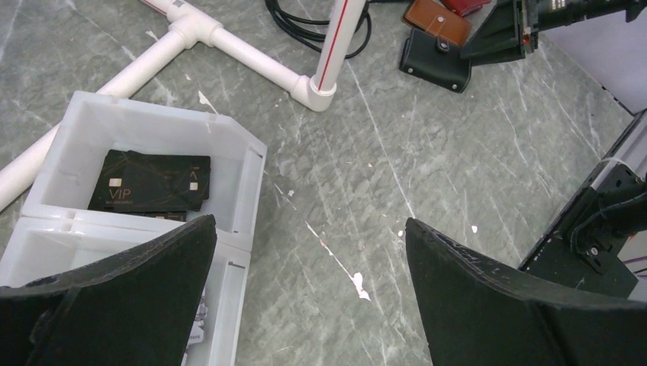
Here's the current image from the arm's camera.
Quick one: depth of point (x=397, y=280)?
It's about 15.1 inches away.
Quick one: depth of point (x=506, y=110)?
It's about 20.5 inches away.
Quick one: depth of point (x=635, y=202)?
It's about 16.8 inches away.
